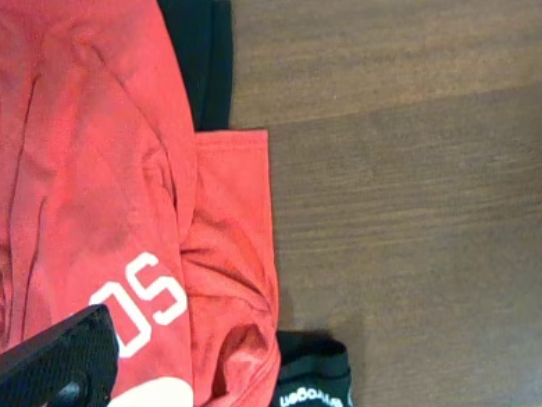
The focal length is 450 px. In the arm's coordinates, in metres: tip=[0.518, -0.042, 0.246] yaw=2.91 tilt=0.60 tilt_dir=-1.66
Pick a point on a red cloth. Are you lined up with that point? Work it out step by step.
Red cloth: pixel (91, 206)
Where the gripper would land if lowered straight down: (365, 257)
Offset right in the picture ≈ -0.202 m
Offset up in the picture ≈ 0.034 m
Picture right, in the arm's axes = (cos(yaw), sin(yaw)) = (cos(2.91), sin(2.91)) = (-0.973, 0.230)
Picture up, in the arm's axes = (-sin(yaw), cos(yaw)) = (-0.230, -0.973)
Move = offset right × picture right + offset up × picture up = -0.202 × (-0.973, 0.230) + 0.034 × (-0.230, -0.973) = (0.189, -0.080) m
New position = tip + move = (0.518, -0.042) + (0.189, -0.080) = (0.707, -0.122) m
Length of the move = √(0.189² + (-0.080)²) = 0.205 m
Lined up (within 0.02 m)? 0.205 ≥ 0.02, so no
